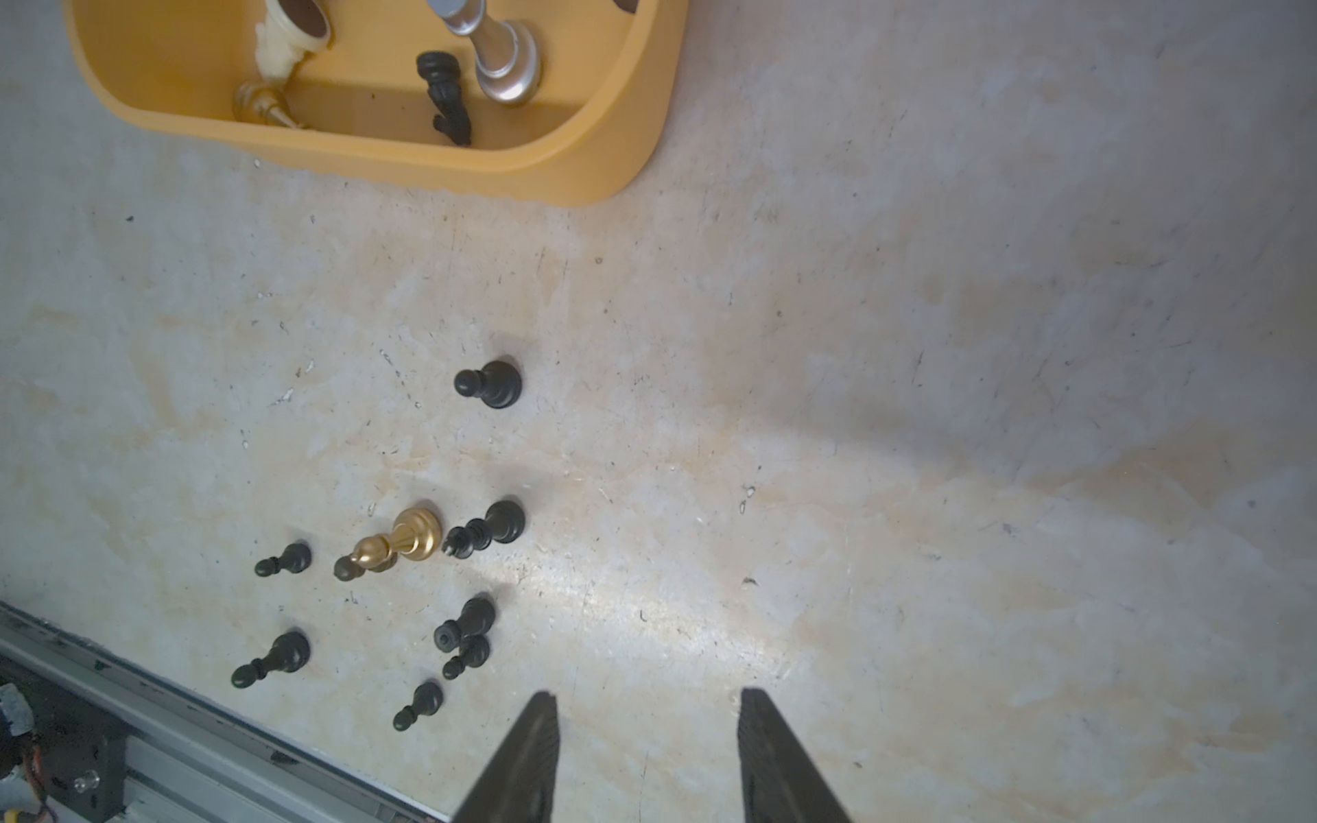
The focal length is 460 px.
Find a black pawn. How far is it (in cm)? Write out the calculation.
Position in the image: (491, 384)
Opposite edges: (461, 395), (520, 377)
Apparent size = √((520 - 461)² + (395 - 377)²) = 62 px
Actual size ≈ 2.8 cm
Distance from the camera = focal length · actual size / apparent size = 460 · 2.8 / 62 = 20.8 cm
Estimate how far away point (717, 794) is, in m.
0.213
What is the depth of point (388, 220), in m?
0.230
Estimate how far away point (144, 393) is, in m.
0.281
